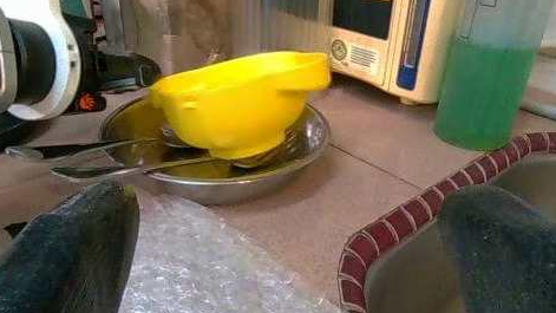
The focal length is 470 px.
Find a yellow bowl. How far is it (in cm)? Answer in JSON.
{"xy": [231, 109], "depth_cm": 28.7}
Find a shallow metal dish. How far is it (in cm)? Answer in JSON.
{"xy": [208, 184], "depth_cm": 27.7}
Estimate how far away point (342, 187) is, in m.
0.322
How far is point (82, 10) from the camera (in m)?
0.437
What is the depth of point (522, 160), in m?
0.383
